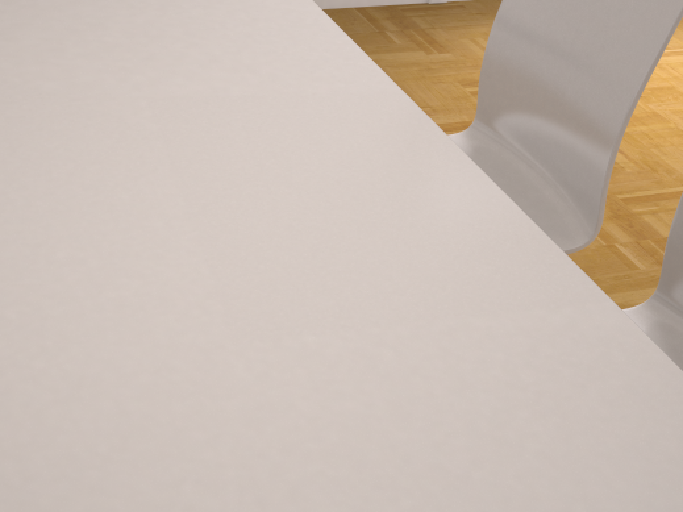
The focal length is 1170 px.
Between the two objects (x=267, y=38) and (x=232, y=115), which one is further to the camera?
(x=267, y=38)

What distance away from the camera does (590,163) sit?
2.13 m

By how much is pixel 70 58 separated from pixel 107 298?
2.45ft

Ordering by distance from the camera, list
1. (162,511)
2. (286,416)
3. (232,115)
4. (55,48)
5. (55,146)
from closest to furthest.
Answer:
(162,511) < (286,416) < (55,146) < (232,115) < (55,48)

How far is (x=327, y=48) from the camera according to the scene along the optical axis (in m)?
2.15

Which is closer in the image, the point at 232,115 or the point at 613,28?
the point at 232,115

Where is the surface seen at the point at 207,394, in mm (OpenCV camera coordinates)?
(-146, 149, 1272)

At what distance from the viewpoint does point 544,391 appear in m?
1.33

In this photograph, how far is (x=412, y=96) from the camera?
376 cm

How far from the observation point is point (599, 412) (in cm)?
131

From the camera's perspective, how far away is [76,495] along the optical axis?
113cm

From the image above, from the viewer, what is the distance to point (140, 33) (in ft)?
6.99

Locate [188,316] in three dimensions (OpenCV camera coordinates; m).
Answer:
(-0.18, 0.07, 1.39)

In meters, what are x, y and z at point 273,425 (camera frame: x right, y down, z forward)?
(-0.07, 0.18, 1.24)

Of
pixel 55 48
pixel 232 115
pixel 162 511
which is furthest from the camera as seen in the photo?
pixel 55 48

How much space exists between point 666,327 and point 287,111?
2.32 ft

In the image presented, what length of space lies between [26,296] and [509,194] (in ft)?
3.78

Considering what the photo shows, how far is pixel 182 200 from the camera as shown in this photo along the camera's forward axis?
162 cm

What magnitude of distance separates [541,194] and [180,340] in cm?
112

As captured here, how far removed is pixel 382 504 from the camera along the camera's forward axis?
116 cm

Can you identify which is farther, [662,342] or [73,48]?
[73,48]

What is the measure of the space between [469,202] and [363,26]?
2679 millimetres

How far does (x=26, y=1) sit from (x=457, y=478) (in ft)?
4.74
